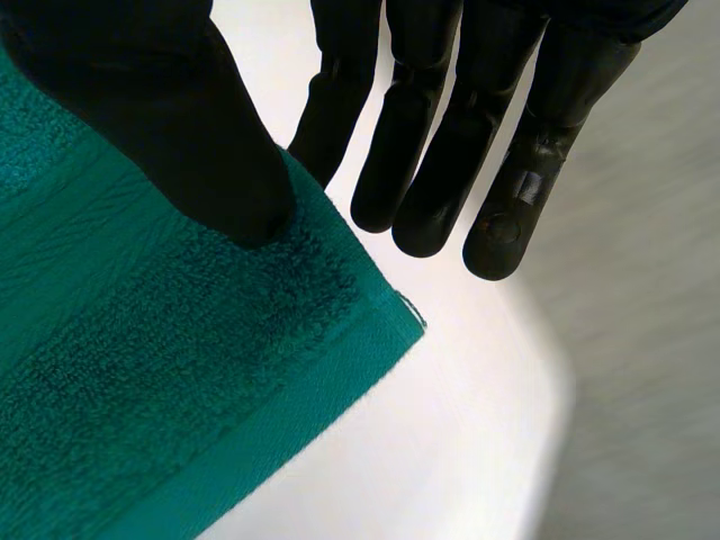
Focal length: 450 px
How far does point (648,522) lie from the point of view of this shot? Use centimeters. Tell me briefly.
The camera sees point (648,522) at a depth of 58.8 cm.

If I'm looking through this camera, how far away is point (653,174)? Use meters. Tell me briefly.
The camera is separated from point (653,174) by 0.468 m.

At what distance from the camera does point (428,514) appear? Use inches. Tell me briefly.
Seen from the camera, point (428,514) lies at a depth of 13.8 in.

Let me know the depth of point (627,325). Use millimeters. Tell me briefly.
Point (627,325) appears at a camera distance of 527 mm.

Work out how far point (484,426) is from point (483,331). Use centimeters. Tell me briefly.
Between point (484,426) and point (483,331), the distance is 12.8 cm.

